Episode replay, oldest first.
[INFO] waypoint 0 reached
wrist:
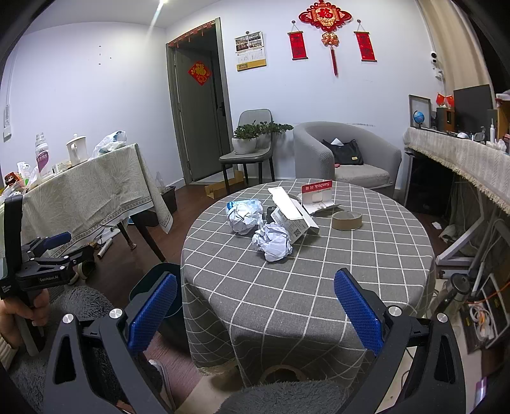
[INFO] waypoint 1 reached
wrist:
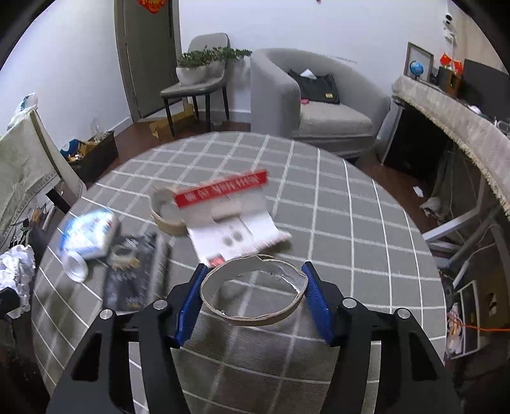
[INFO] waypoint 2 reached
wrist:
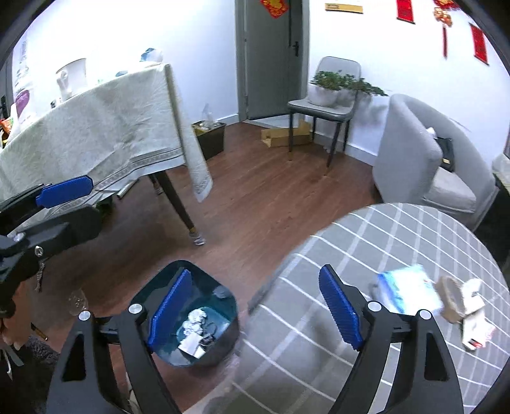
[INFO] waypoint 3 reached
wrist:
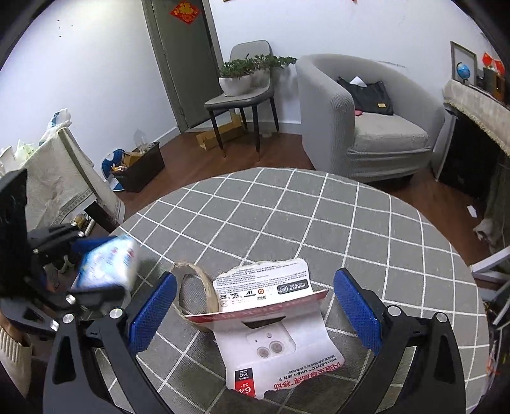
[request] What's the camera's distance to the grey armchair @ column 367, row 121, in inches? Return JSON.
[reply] {"answer_in": 27.9}
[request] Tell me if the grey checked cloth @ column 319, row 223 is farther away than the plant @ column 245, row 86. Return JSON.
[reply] {"answer": false}
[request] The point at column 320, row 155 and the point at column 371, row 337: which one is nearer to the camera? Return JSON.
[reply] {"answer": "point at column 371, row 337"}
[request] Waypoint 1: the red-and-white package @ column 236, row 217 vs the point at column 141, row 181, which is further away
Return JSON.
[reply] {"answer": "point at column 141, row 181"}
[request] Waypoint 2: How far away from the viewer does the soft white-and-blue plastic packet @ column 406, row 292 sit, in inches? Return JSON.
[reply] {"answer_in": 4.8}
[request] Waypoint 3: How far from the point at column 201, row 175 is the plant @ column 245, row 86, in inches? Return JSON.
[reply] {"answer_in": 27.1}
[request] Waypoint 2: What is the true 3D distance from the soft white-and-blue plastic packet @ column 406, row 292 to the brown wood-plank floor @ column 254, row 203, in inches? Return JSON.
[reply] {"answer_in": 37.2}
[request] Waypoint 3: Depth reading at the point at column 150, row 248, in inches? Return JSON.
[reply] {"answer_in": 7.7}
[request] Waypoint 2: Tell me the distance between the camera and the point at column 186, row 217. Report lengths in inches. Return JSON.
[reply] {"answer_in": 29.6}
